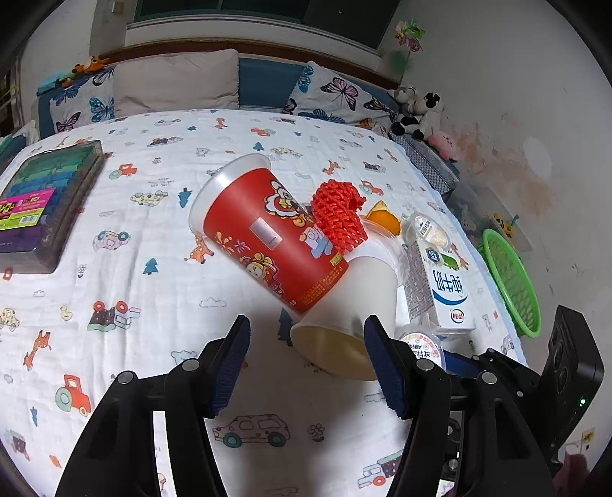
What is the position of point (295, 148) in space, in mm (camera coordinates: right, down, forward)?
(-17, -190, 368)

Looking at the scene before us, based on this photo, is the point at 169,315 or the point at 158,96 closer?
the point at 169,315

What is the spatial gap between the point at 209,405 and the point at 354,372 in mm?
126

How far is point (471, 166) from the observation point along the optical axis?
0.98 m

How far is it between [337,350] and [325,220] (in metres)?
0.12

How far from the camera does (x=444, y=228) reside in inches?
14.11

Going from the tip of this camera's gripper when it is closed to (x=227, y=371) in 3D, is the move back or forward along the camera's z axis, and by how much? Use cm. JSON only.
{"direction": "back", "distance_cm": 5.1}

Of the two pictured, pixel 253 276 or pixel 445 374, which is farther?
pixel 253 276

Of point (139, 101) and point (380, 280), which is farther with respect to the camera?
point (139, 101)

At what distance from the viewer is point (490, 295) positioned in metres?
0.30

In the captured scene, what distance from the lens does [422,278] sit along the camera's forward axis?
22.1 cm

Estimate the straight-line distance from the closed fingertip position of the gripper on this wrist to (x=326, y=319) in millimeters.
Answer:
18

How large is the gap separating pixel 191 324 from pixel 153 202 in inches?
6.14

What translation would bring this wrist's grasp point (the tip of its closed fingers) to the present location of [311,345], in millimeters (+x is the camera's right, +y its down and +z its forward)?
(5, 25, 29)

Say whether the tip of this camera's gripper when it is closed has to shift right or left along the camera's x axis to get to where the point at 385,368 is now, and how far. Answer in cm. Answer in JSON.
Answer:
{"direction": "right", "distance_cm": 3.2}

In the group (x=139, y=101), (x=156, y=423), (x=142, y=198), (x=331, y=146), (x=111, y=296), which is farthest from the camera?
(x=139, y=101)

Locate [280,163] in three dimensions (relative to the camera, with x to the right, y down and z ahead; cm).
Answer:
(-3.7, -14.3, 32.6)

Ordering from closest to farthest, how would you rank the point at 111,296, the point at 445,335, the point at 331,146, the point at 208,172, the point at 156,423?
1. the point at 156,423
2. the point at 111,296
3. the point at 445,335
4. the point at 208,172
5. the point at 331,146

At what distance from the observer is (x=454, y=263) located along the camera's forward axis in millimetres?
241

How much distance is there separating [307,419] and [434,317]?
0.14 m

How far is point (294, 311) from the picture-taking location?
0.653 ft

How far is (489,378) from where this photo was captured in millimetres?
58

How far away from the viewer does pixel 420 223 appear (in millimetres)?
288

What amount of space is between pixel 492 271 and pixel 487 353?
0.23m

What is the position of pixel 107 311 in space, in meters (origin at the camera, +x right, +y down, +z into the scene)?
(-0.169, 0.044, 0.144)

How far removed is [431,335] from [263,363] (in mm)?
148

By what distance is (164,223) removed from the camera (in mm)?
213
